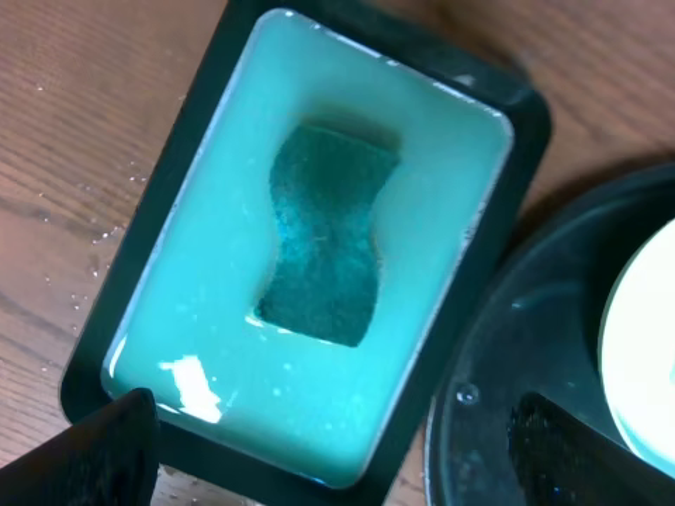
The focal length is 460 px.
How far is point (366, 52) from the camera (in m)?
0.27
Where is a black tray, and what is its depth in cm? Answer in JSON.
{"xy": [526, 353], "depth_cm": 29.1}
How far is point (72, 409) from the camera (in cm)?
24.8
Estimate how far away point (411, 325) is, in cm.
28.5
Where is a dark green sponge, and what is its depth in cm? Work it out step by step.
Location: (333, 169)
Edges: (307, 335), (340, 133)
Size in pixels = √((340 − 307)² + (335 − 133)²) = 205 px
True size ≈ 11.4 cm
Distance from the camera = focal length × true size / size in pixels = 460 × 11.4 / 205 = 25.6 cm
